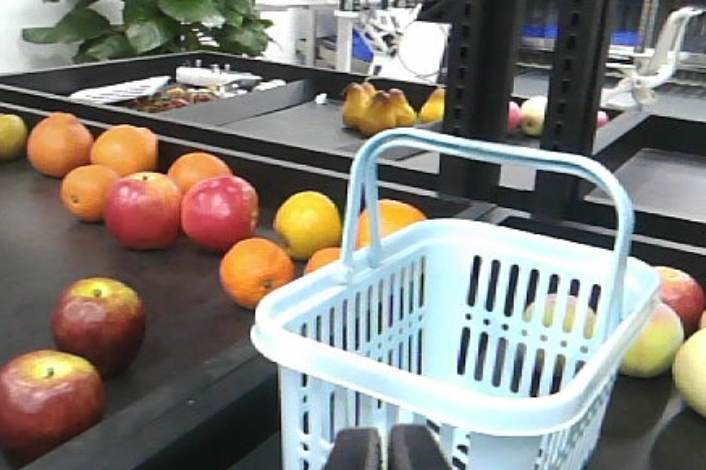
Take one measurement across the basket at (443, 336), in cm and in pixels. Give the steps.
Actual size ≈ 21.3 cm
Endpoints: (259, 303), (617, 368)
Apparent size = √((617 − 259)² + (368 − 303)²) = 364 px
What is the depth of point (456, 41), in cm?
98.6
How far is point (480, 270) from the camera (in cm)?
66.4
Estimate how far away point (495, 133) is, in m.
1.053
